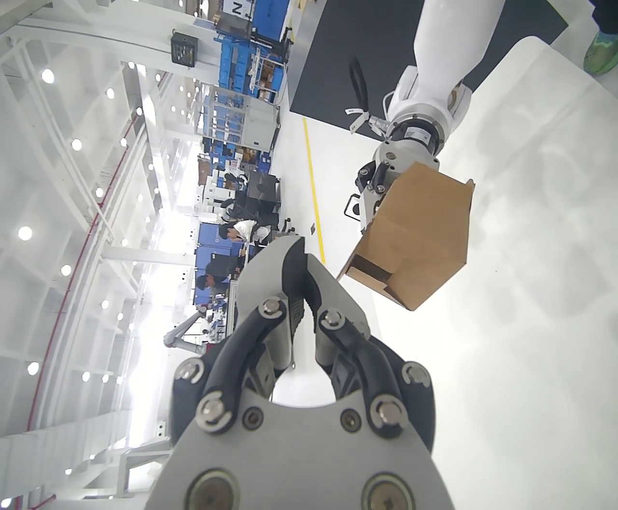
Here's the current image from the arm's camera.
pixel x=129, y=129-pixel x=260, y=204 closer to camera = pixel x=260, y=204
Distance (pixel x=396, y=229, pixel x=85, y=308) (m) = 7.33
pixel x=298, y=137 camera range (m) = 3.85
